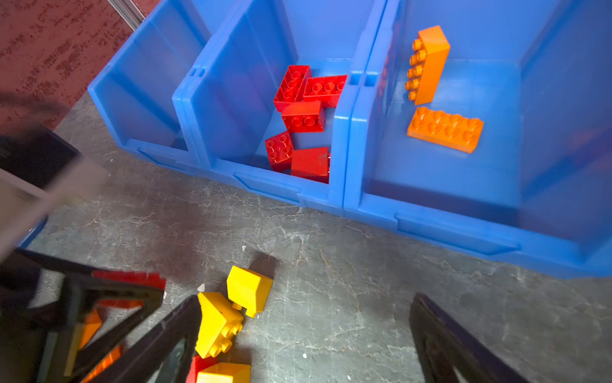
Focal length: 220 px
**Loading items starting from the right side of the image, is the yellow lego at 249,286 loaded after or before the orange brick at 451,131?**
after

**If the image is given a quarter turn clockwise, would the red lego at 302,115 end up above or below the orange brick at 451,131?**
above

